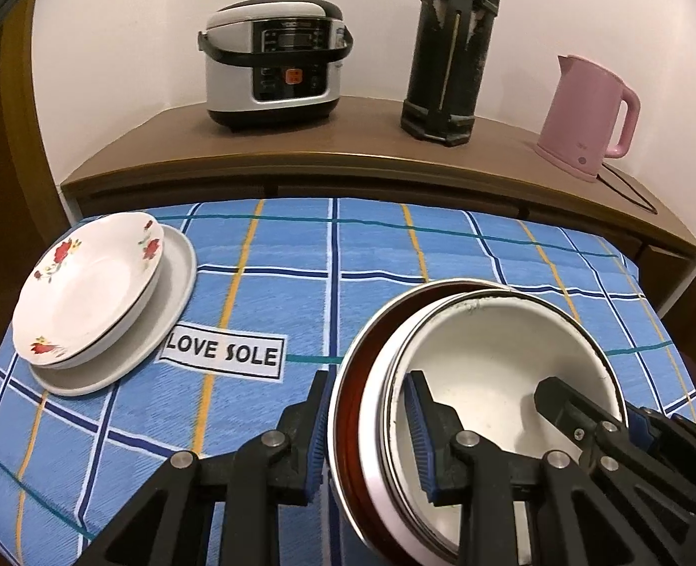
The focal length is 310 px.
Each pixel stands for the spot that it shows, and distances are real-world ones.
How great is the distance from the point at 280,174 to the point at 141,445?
1.042 ft

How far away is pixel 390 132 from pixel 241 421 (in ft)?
1.350

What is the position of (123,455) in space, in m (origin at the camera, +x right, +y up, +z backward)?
(-0.143, -0.103, -0.131)

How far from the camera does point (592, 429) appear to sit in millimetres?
79

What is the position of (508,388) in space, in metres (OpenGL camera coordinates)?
(0.077, -0.050, -0.127)

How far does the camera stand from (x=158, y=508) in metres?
0.048

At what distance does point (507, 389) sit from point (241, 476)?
123 millimetres

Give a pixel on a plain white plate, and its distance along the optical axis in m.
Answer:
(176, 285), 0.234 m

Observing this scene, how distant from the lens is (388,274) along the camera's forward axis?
0.257 metres

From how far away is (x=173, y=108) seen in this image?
0.576 meters

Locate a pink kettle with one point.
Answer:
[593, 116]

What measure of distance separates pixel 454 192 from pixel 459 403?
1.007 feet

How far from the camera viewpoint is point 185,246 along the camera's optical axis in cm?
26.1

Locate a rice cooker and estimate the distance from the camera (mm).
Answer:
[274, 60], 305 mm

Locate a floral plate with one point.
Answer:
(88, 296)

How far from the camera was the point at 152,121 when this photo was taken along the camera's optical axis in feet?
1.643

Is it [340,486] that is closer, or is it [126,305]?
[340,486]

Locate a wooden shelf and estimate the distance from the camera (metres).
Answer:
(363, 155), 0.335 metres

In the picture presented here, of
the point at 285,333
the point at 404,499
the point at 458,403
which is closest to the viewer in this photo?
the point at 404,499

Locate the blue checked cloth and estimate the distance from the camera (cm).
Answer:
(373, 251), 27.6 cm

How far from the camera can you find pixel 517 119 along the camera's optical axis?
62.3cm

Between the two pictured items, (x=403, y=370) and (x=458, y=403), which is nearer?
(x=403, y=370)

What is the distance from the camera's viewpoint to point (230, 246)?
27.1 cm
